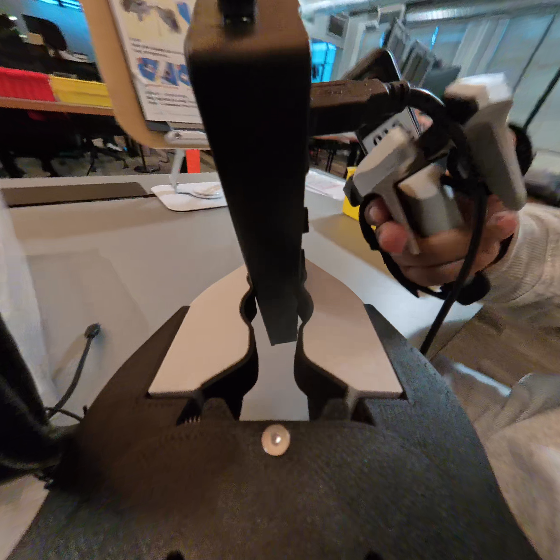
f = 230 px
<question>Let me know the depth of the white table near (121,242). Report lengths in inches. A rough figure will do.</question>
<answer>15</answer>
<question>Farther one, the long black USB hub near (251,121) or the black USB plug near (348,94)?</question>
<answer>black USB plug</answer>
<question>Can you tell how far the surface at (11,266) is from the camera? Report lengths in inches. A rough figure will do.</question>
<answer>7</answer>
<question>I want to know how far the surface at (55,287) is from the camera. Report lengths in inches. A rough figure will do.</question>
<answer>11</answer>
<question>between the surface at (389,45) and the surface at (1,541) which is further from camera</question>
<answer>surface at (389,45)</answer>
